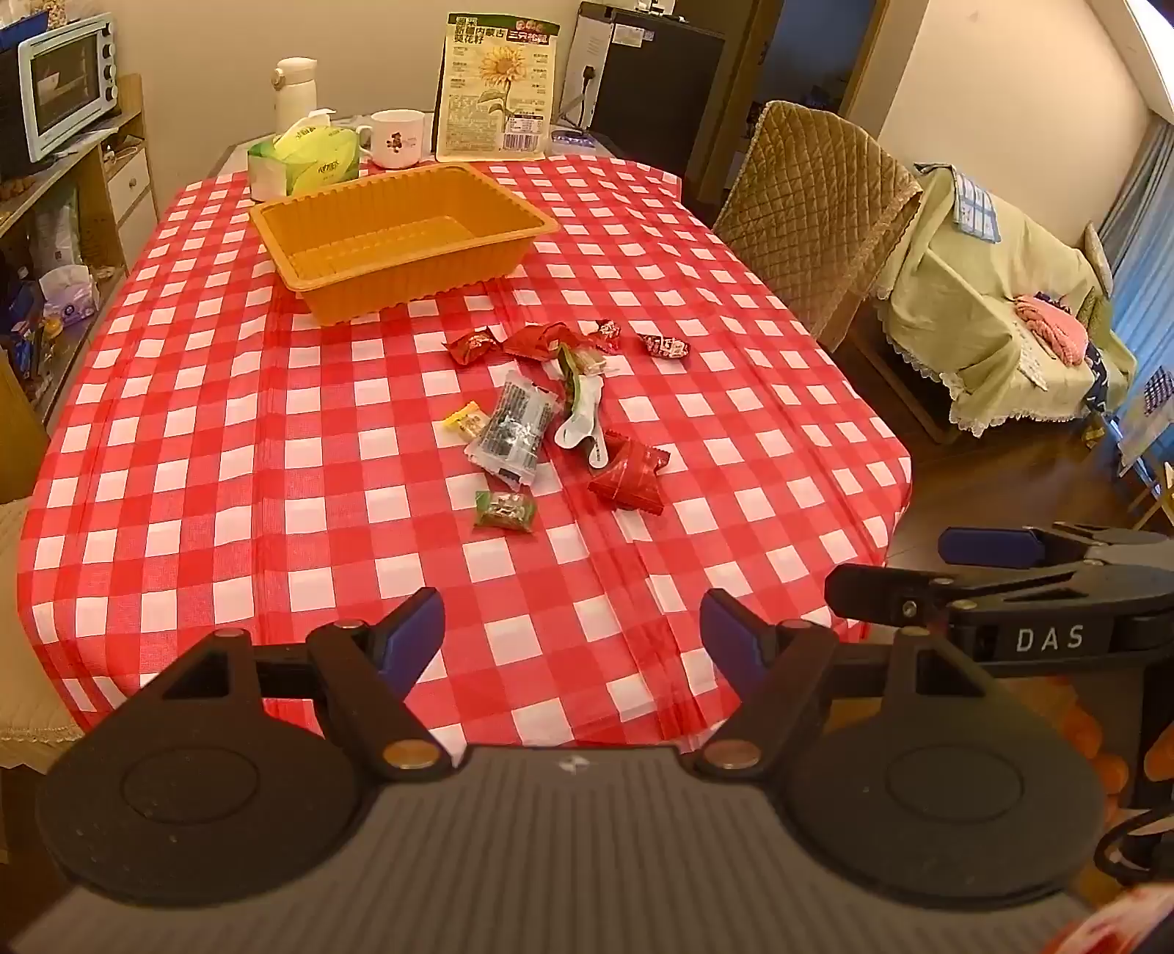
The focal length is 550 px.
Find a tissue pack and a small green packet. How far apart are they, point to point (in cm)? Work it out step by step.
Tissue pack: pixel (304, 158), depth ≈ 57.2 cm
Small green packet: pixel (503, 509), depth ≈ 35.1 cm
Gap in the image plane ≈ 52.6 cm
Depth gap = 57.2 - 35.1 = 22.1 cm
Distance = sqrt(gap in the image plane^2 + depth gap^2) = sqrt(52.6^2 + 22.1^2) = 57.1 cm
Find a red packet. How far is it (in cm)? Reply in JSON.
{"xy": [630, 473], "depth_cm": 36.7}
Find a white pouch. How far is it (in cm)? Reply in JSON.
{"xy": [582, 414], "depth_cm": 40.5}
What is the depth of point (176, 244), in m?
0.522
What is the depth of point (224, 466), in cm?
34.0
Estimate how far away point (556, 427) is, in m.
0.422
